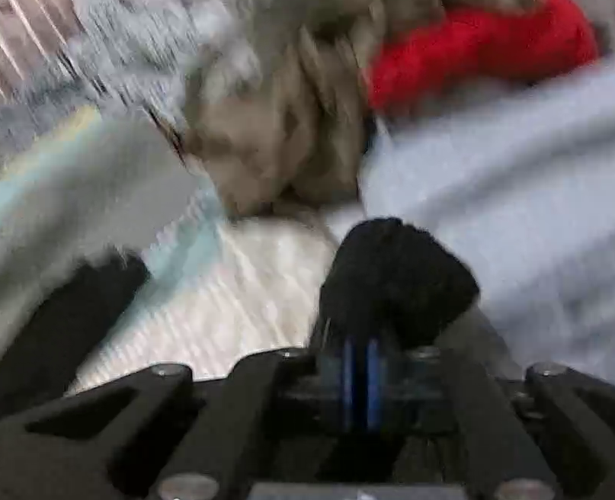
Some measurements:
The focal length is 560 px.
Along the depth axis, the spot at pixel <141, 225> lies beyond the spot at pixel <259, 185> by 214 mm.
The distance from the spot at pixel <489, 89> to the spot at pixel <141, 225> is 424 mm.
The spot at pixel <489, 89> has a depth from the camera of 353 mm.
